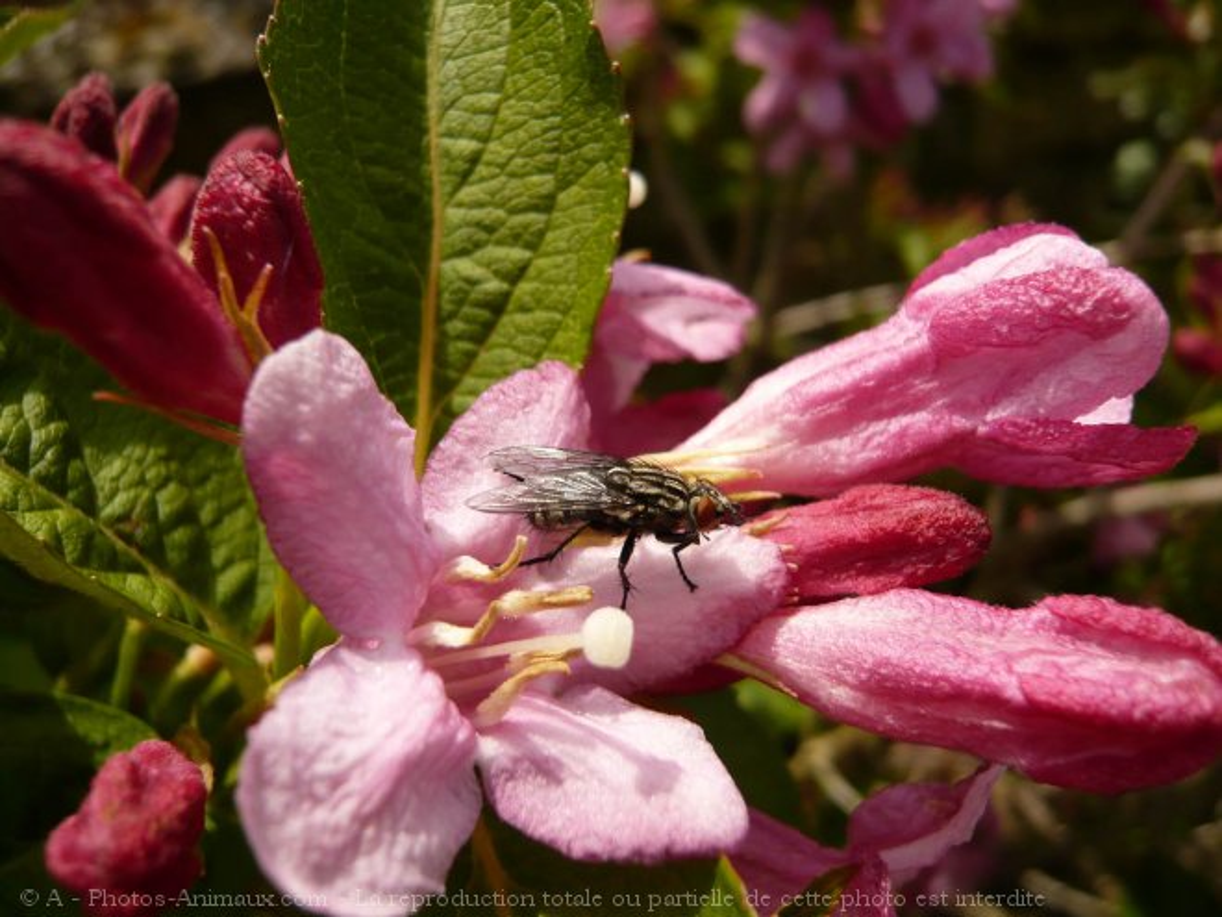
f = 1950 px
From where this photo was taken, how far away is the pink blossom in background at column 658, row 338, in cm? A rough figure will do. I'd say 9 centimetres.
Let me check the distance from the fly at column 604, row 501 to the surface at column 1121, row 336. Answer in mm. roughly 22 millimetres
